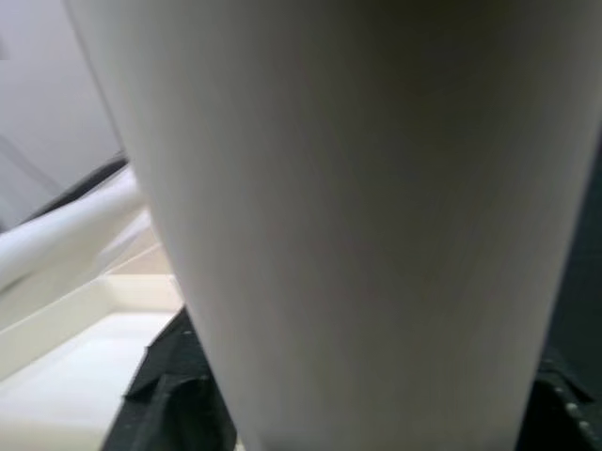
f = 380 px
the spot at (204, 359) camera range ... 64 mm.
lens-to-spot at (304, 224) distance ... 49 mm.
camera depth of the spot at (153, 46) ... 46 mm.
